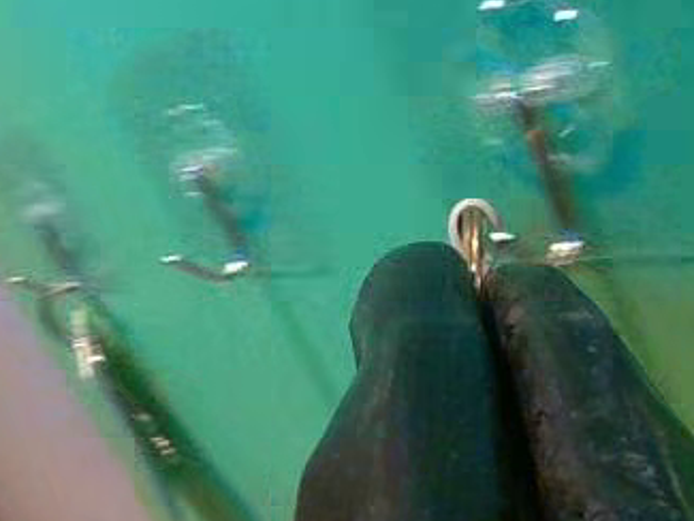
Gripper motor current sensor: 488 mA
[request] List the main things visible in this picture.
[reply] Dark gripper fingers, a small metal ring-ended piece, blurry hook-like fixtures, a green surface
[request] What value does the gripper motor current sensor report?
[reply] The gripper motor current sensor reports 488 mA.
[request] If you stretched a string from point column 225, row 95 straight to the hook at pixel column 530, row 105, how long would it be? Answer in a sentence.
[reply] A string stretched from point column 225, row 95 to the hook at pixel column 530, row 105 would measure 6.6 cm.
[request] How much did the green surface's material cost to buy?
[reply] Can't tell from the photo
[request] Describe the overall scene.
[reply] Two dark gripper fingers reach in from the bottom, pinching a small metal piece with a ring-shaped end. Behind them is a green surface with a row of blurry metal fixtures that look like hooks. A pinkish area shows at the lower left.
